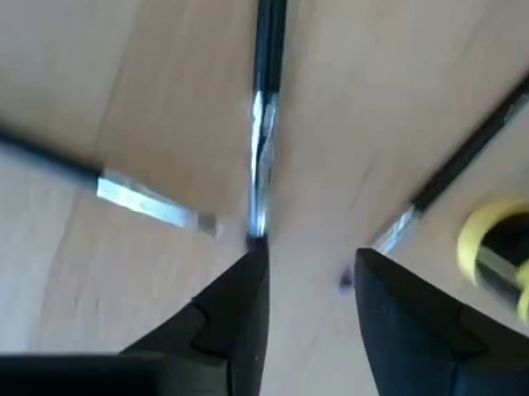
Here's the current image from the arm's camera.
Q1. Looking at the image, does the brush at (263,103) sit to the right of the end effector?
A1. No.

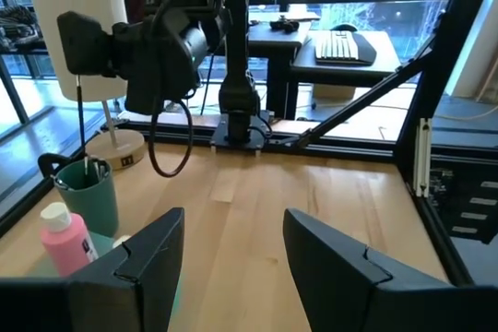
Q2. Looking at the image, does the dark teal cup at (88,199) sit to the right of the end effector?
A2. No.

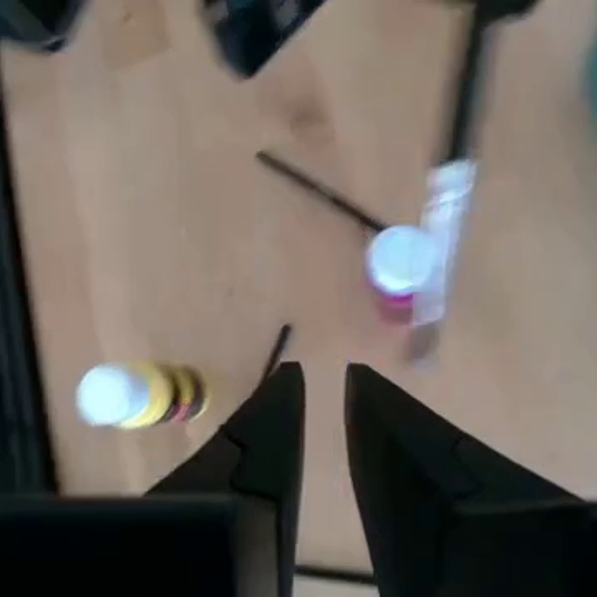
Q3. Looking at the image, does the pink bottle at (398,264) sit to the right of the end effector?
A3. Yes.

